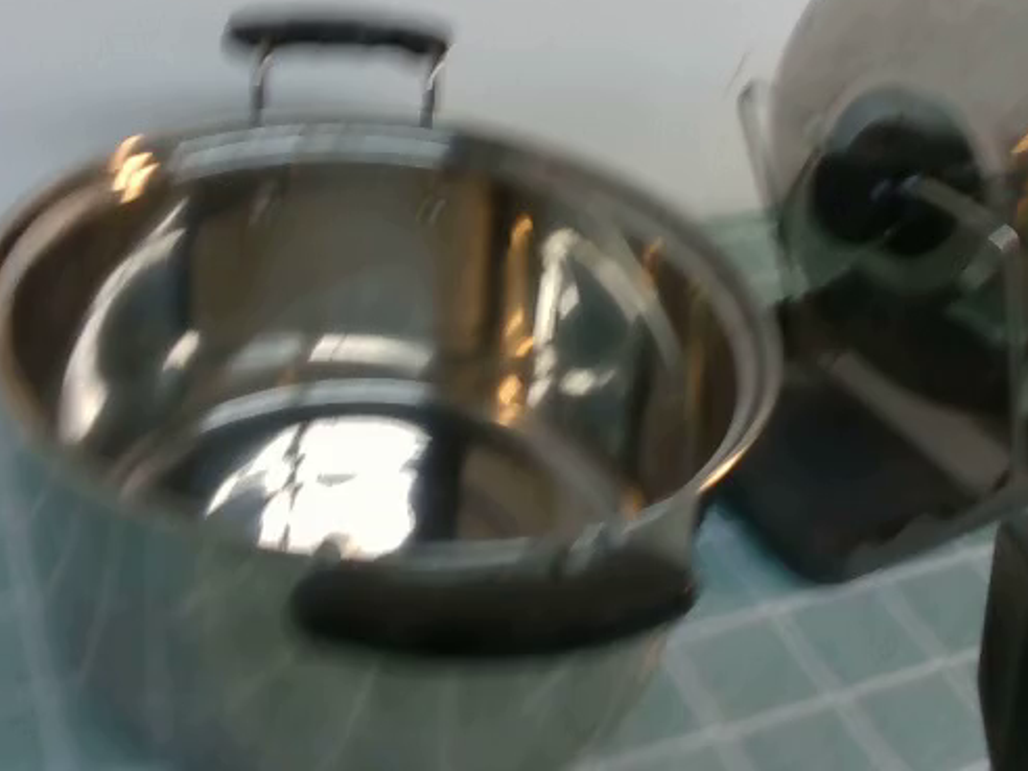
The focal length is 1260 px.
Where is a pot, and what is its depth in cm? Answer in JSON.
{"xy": [375, 406], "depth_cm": 51.0}
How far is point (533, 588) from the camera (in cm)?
27.5
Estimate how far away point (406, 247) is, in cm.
50.5
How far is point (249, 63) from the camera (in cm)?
56.5
